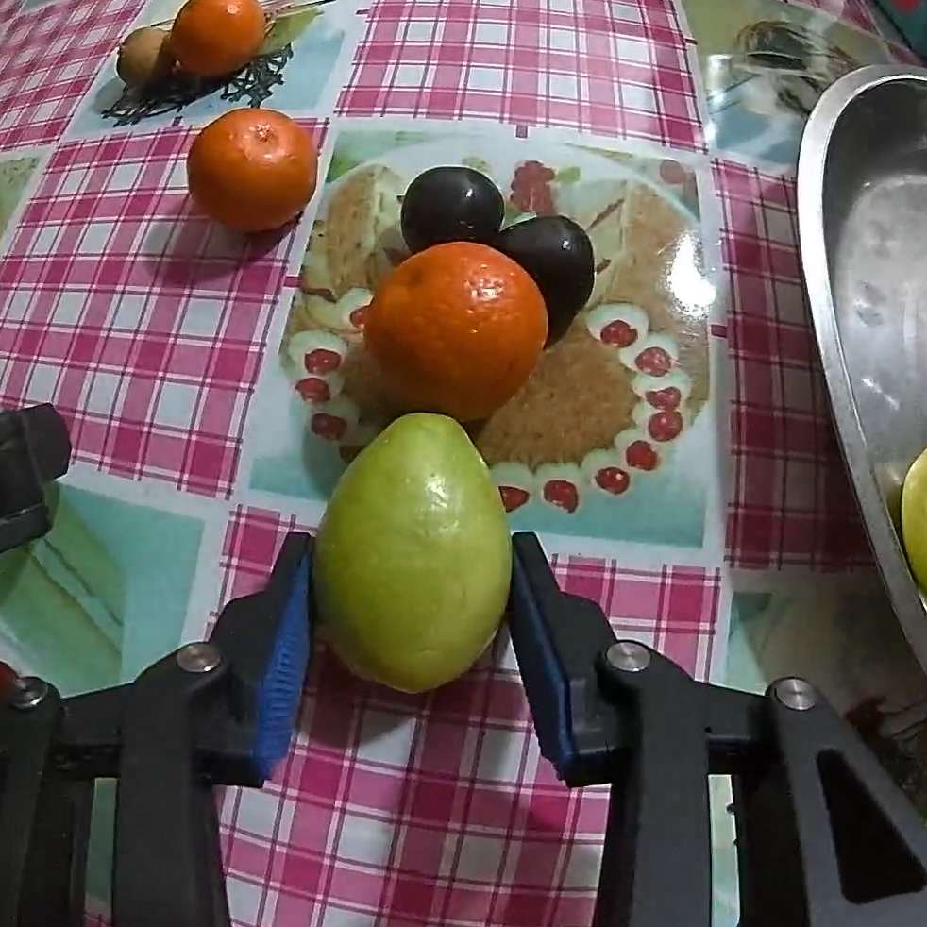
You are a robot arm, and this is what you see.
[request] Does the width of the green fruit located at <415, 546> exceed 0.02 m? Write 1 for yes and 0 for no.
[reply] 1
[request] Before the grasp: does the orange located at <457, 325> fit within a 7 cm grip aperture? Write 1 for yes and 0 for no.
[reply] 1
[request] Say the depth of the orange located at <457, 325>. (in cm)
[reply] 11.1 cm
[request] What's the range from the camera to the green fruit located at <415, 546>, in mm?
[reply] 97 mm
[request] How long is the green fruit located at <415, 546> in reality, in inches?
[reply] 2.1 in
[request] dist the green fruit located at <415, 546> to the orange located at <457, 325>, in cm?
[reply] 4.3 cm
